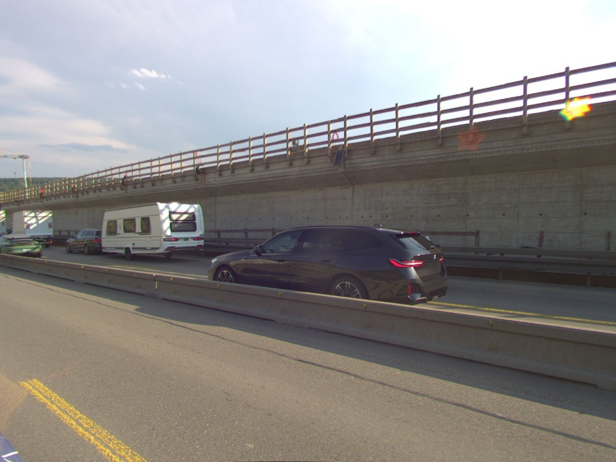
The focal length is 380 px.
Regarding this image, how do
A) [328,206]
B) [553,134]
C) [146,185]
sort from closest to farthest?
[553,134], [328,206], [146,185]

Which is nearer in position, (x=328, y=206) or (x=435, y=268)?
(x=435, y=268)

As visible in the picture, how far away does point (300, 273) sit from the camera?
21.8 ft

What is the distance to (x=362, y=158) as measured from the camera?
1653 cm

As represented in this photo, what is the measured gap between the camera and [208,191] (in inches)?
917

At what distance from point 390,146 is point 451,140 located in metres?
2.37

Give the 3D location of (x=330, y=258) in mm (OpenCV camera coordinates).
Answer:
(372, 445, 6401)

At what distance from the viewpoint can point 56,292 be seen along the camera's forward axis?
9208mm

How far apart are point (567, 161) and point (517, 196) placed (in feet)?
5.85

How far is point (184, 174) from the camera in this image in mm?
24471

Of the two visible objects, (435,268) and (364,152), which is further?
(364,152)

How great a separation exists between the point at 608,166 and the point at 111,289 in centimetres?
1499

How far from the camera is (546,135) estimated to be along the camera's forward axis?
1256cm

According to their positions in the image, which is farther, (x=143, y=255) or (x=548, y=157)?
(x=143, y=255)

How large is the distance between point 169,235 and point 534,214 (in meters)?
13.8

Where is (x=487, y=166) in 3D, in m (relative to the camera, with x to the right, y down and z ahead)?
(6.40, -2.24, 14.16)

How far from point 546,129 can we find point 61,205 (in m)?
41.8

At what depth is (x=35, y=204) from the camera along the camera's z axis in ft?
142

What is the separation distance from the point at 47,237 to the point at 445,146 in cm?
2972

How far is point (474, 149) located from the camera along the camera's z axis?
45.6 feet

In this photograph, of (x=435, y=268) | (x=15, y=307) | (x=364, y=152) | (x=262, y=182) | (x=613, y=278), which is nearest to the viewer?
(x=435, y=268)

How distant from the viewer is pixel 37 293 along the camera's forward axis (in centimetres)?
917

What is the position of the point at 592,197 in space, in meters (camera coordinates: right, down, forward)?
(9.00, -1.05, 12.80)
